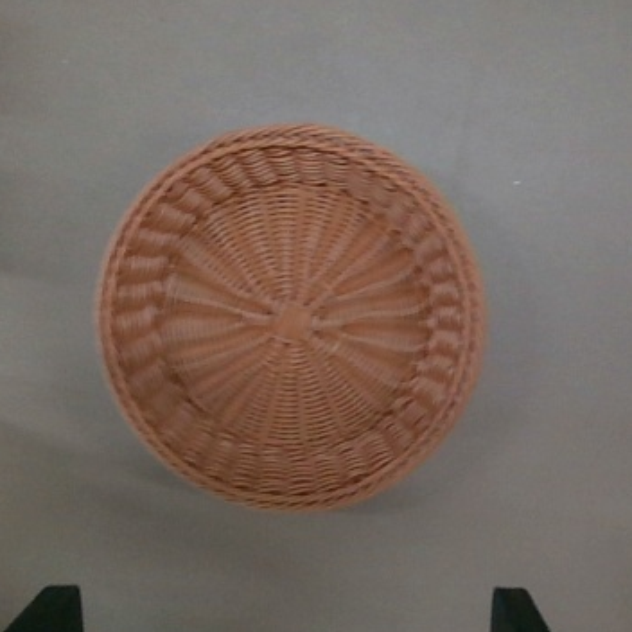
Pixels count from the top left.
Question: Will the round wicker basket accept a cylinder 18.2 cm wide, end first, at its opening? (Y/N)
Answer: Y

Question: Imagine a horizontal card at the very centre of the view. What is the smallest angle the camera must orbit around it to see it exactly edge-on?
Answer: 83 deg

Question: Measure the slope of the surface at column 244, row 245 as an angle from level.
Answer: 0 deg

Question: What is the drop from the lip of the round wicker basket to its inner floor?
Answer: 4.4 cm

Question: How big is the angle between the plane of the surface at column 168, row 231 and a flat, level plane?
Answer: 51 deg

